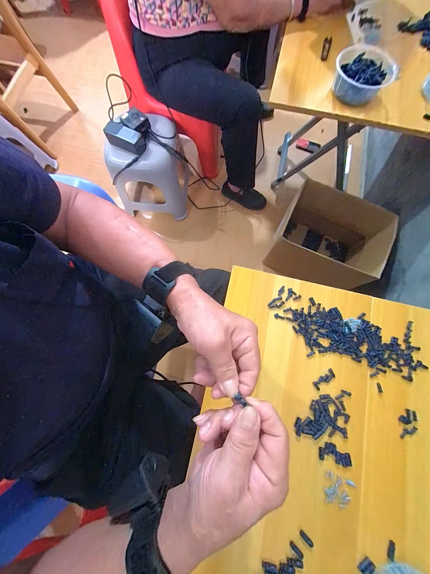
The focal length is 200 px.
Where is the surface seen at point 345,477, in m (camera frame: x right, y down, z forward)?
(0.219, 0.320, 0.343)

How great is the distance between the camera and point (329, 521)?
0.33 m

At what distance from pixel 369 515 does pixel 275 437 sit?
1.148 feet

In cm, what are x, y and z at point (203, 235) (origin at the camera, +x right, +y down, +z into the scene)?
(-5.9, -25.9, 102.3)

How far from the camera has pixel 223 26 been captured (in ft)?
2.11

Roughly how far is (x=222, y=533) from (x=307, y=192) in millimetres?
932

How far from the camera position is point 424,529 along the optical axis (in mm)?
325

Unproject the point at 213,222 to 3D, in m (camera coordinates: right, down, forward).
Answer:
(-0.010, -0.330, 1.043)

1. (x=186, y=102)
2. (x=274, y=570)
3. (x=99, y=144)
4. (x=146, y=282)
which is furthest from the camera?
(x=99, y=144)

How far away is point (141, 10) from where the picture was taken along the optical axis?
634 mm

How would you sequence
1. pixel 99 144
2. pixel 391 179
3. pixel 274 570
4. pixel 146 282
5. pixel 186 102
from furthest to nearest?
pixel 99 144
pixel 391 179
pixel 186 102
pixel 274 570
pixel 146 282

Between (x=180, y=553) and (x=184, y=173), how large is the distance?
1243mm

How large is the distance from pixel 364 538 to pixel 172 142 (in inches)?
45.21

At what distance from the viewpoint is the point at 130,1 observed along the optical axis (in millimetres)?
637

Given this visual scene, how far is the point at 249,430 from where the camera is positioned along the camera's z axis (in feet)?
0.58

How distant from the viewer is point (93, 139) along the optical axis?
1240mm

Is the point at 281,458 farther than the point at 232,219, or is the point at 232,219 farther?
the point at 232,219

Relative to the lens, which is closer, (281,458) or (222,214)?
(281,458)

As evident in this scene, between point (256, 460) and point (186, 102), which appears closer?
point (256, 460)

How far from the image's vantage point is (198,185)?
3.540 ft

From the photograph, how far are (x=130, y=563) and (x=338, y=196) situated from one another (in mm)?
1009

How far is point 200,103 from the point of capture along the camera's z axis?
2.529ft

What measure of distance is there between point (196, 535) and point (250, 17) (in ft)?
3.67
